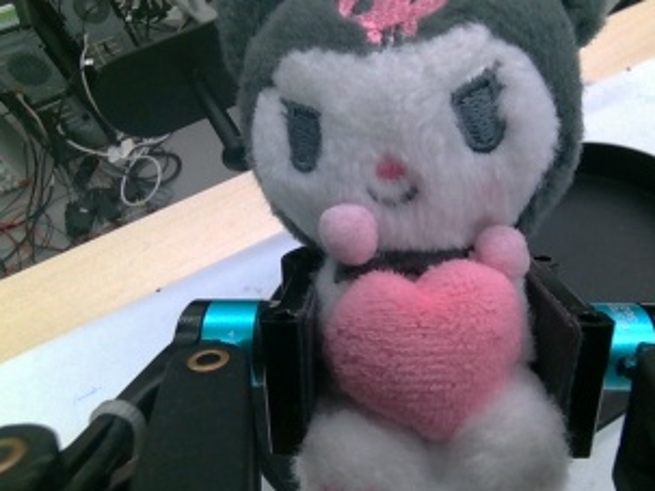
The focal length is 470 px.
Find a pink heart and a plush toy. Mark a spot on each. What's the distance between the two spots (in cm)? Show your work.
Pink heart: at (409, 375), depth ≈ 6.6 cm
Plush toy: at (409, 96), depth ≈ 5.8 cm
Difference across the image ≈ 3.6 cm
Depth difference = 6.6 - 5.8 = 0.8 cm
Straight-line distance = √(difference across the image² + depth difference²) = √(3.6² + 0.8²) = 3.7 cm
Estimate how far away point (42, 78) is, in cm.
112.3
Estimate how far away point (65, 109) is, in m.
1.191
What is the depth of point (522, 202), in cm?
6.5
